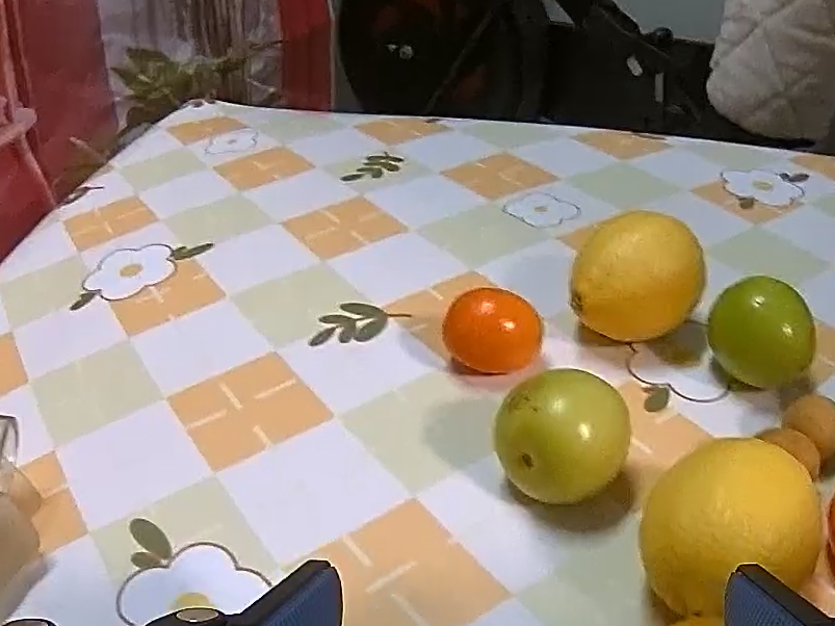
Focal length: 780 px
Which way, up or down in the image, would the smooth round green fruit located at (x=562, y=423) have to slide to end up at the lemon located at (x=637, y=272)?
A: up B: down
A: up
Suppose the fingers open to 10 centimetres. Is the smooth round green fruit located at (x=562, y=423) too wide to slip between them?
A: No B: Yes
A: No
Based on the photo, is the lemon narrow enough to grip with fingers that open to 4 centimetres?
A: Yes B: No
B: No
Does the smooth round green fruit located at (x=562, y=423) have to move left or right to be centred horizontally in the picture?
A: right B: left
B: left
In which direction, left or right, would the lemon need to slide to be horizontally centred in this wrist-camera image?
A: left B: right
A: left
